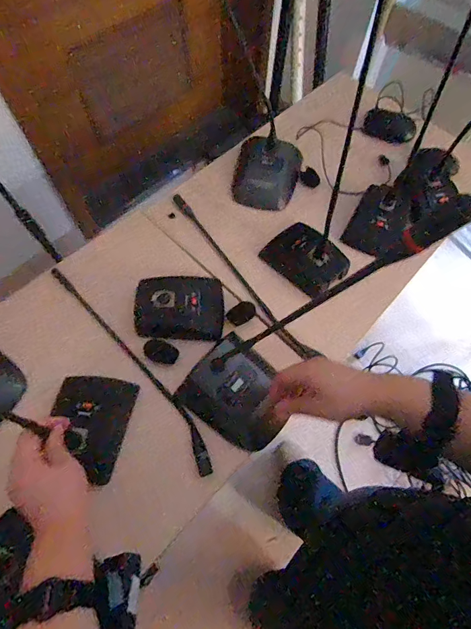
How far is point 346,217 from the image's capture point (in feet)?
2.32

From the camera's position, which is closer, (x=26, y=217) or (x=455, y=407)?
(x=455, y=407)

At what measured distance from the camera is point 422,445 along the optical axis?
1.337 ft

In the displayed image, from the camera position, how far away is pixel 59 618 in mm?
332

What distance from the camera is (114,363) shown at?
1.898 feet

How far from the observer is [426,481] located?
0.41 metres

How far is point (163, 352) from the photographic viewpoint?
58.1 cm

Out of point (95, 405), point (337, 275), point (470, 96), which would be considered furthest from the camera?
point (470, 96)

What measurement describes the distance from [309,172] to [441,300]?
1086mm

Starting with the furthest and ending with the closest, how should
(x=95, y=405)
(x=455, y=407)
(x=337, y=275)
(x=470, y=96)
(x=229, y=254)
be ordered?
(x=470, y=96) > (x=229, y=254) > (x=337, y=275) > (x=95, y=405) > (x=455, y=407)

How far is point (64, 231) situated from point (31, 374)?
0.78 metres

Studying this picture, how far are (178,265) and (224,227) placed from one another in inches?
4.41

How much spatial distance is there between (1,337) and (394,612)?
0.60 meters

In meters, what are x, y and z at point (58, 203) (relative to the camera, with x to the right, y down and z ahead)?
(-0.550, -0.349, 1.177)

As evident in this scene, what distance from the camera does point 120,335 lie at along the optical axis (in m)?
0.59

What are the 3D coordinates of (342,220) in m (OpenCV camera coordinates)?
(0.205, -0.181, 0.706)

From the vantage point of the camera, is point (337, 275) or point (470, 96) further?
point (470, 96)

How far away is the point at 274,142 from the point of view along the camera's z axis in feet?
2.29

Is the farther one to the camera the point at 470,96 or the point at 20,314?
the point at 470,96

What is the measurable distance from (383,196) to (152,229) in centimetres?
42.8

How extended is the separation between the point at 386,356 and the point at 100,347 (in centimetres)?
97.8

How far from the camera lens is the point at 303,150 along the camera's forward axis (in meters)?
0.73

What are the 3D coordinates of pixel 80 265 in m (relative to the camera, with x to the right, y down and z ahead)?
(-0.265, -0.086, 0.653)
